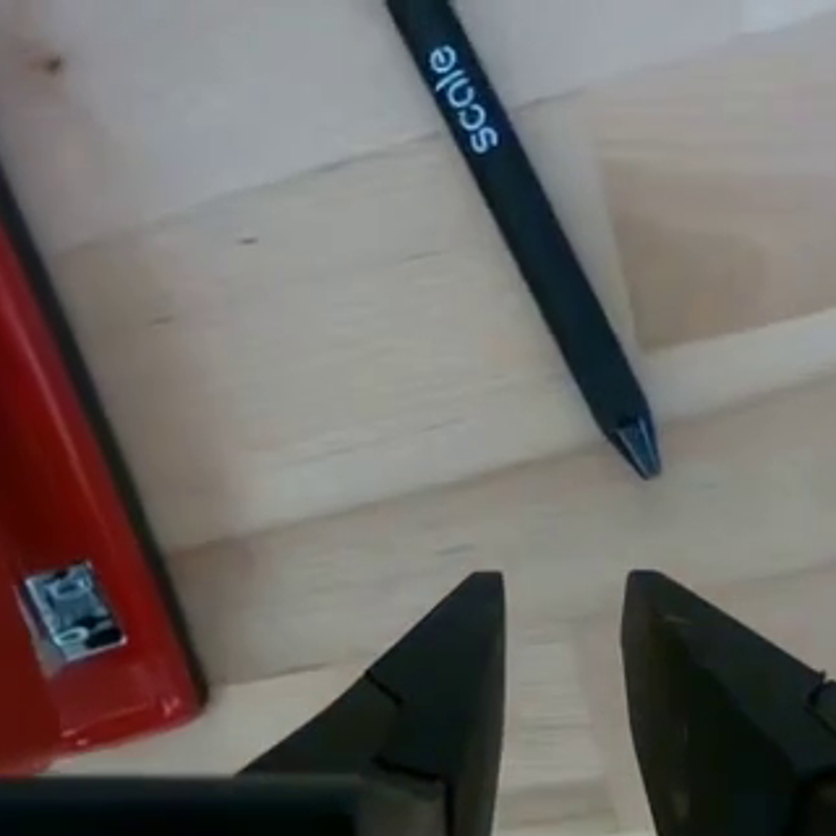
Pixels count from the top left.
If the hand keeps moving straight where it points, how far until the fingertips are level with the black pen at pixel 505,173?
58 millimeters

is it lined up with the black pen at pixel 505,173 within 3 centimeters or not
no

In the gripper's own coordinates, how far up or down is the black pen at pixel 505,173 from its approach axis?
up 55 millimeters

